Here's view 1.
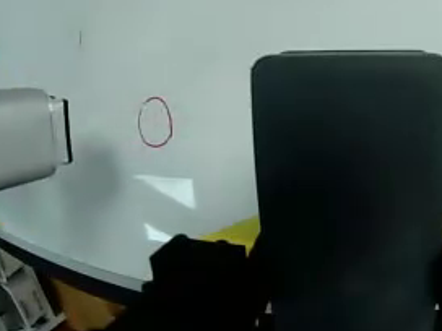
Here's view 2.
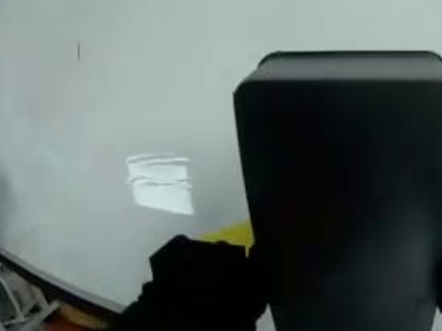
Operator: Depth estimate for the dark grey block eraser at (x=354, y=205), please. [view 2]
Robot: approximately 7.3 centimetres
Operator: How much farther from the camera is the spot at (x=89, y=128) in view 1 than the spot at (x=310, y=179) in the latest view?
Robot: 23.2 centimetres
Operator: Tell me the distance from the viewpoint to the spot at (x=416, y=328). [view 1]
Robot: approximately 8.6 centimetres
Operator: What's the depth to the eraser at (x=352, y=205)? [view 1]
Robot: approximately 8.1 centimetres
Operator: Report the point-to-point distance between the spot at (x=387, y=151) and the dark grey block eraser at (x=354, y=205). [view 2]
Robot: approximately 1.5 centimetres
